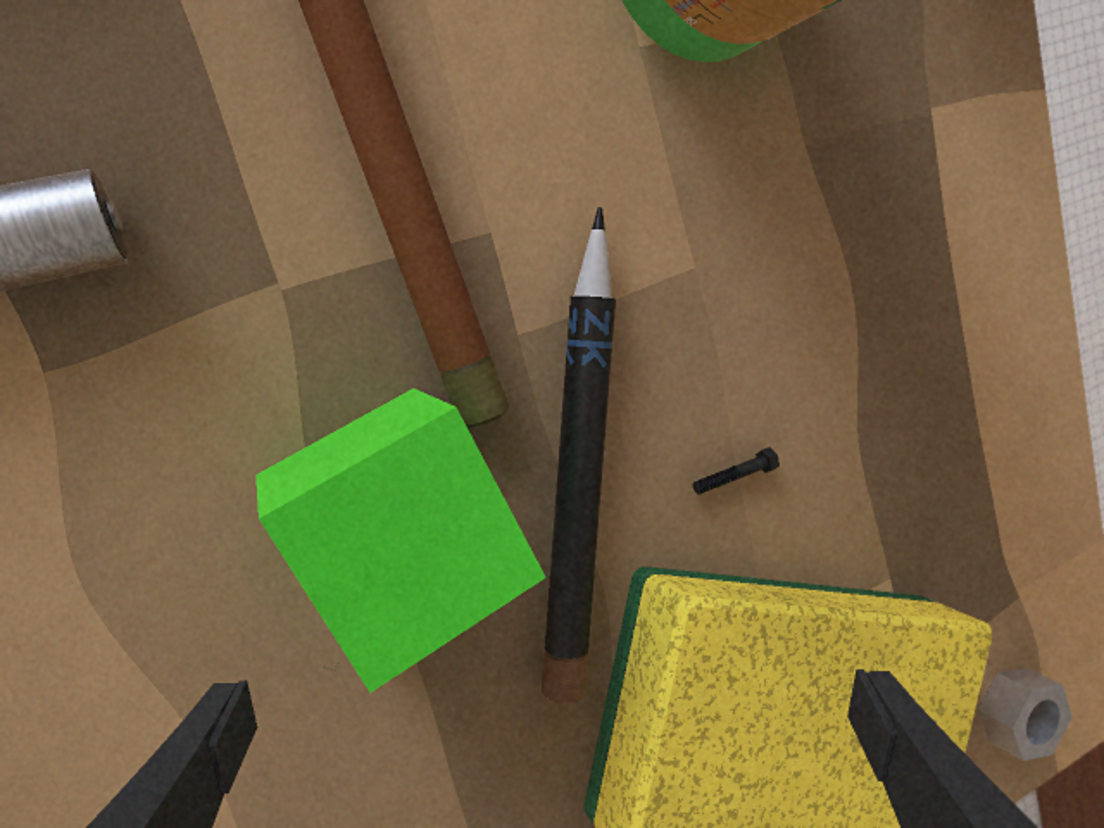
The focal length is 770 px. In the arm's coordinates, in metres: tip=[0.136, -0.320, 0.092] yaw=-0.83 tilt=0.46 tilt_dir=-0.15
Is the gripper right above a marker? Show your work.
Marker: at (580, 473)
Going straight down, the gripper lands at: (462, 585)
Gap right in the image ≈ 0.028 m
Gap up in the image ≈ 0.029 m
Image right, in the arm's axes = (cos(yaw), sin(yaw)) = (cos(-0.83), sin(-0.83)) = (0.675, -0.738)
Image up, in the arm's axes = (-sin(yaw), cos(yaw)) = (0.738, 0.675)
Move = gap right · image right + gap up · image up = 0.028 · (0.675, -0.738) + 0.029 · (0.738, 0.675) = (0.040, -0.001) m
Goal = tip + move = (0.136, -0.320) + (0.040, -0.001) = (0.176, -0.321) m
Distance to move = √(0.040² + (-0.001)²) = 0.040 m
Lined up (within 0.02 m)? 0.040 ≥ 0.02, so no
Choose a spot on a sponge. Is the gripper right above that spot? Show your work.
Sponge: at (766, 699)
Going straight down, the gripper lands at: (462, 585)
Gap right in the image ≈ 0.073 m
Gap up in the image ≈ -0.033 m
Image right, in the arm's axes = (cos(yaw), sin(yaw)) = (cos(-0.83), sin(-0.83)) = (0.675, -0.738)
Image up, in the arm's axes = (-sin(yaw), cos(yaw)) = (0.738, 0.675)
Move = gap right · image right + gap up · image up = 0.073 · (0.675, -0.738) + (-0.033) · (0.738, 0.675) = (0.025, -0.076) m
Goal = tip + move = (0.136, -0.320) + (0.025, -0.076) = (0.161, -0.396) m
Distance to move = √(0.025² + (-0.076)²) = 0.080 m
Lined up (within 0.02 m)? 0.080 ≥ 0.02, so no
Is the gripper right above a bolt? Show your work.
Bolt: at (739, 471)
Going straight down, the gripper lands at: (462, 585)
Gap right in the image ≈ 0.079 m
Gap up in the image ≈ 0.023 m
Image right, in the arm's axes = (cos(yaw), sin(yaw)) = (cos(-0.83), sin(-0.83)) = (0.675, -0.738)
Image up, in the arm's axes = (-sin(yaw), cos(yaw)) = (0.738, 0.675)
Move = gap right · image right + gap up · image up = 0.079 · (0.675, -0.738) + 0.023 · (0.738, 0.675) = (0.070, -0.043) m
Goal = tip + move = (0.136, -0.320) + (0.070, -0.043) = (0.206, -0.363) m
Distance to move = √(0.070² + (-0.043)²) = 0.082 m
Lined up (within 0.02 m)? 0.082 ≥ 0.02, so no
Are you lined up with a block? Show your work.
Block: at (397, 533)
Going straight down, the gripper lands at: (462, 585)
Gap right in the image ≈ -0.022 m
Gap up in the image ≈ 0.027 m
Image right, in the arm's axes = (cos(yaw), sin(yaw)) = (cos(-0.83), sin(-0.83)) = (0.675, -0.738)
Image up, in the arm's axes = (-sin(yaw), cos(yaw)) = (0.738, 0.675)
Move = gap right · image right + gap up · image up = -0.022 · (0.675, -0.738) + 0.027 · (0.738, 0.675) = (0.005, 0.034) m
Goal = tip + move = (0.136, -0.320) + (0.005, 0.034) = (0.141, -0.286) m
Distance to move = √(0.005² + 0.034²) = 0.034 m
Lined up (within 0.02 m)? 0.034 ≥ 0.02, so no
